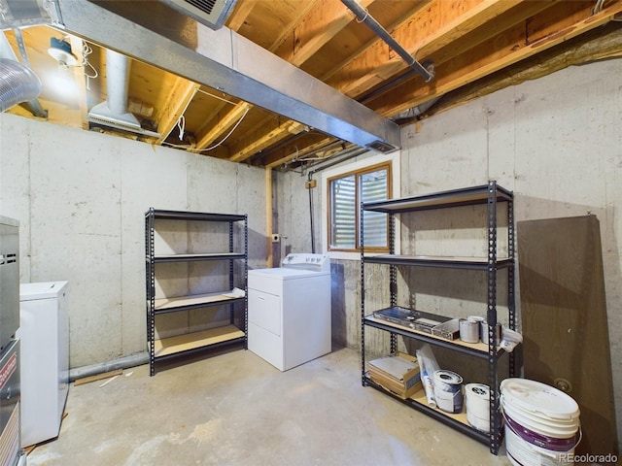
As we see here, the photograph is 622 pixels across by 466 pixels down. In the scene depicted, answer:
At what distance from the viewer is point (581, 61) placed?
157 cm

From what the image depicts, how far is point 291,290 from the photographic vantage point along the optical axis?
2518 mm

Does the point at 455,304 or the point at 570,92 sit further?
the point at 455,304

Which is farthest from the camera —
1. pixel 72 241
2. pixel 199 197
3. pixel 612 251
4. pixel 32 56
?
pixel 199 197

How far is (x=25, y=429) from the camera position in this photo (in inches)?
61.3

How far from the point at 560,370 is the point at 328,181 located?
101 inches

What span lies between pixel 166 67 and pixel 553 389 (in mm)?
2707

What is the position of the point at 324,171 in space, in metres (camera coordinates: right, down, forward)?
(0.17, -0.78, 3.27)

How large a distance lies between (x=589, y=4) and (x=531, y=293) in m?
1.65

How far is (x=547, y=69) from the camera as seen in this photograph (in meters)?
1.68

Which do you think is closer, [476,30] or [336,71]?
[476,30]

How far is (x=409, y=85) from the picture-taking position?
2088 millimetres

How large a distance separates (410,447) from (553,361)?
102 centimetres

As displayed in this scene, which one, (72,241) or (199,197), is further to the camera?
(199,197)

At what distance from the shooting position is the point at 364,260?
2.23 metres

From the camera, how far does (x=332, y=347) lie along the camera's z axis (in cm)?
300

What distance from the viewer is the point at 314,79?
173 cm

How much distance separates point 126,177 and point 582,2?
371 centimetres

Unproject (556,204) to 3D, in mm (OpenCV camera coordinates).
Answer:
(1591, -186, 1669)

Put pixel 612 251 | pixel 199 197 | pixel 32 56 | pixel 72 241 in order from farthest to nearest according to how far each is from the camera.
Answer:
pixel 199 197
pixel 72 241
pixel 32 56
pixel 612 251

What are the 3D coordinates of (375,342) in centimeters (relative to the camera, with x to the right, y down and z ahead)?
(68, 114, 269)

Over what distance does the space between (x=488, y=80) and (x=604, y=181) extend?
102 cm

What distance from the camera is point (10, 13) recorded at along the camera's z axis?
3.53ft
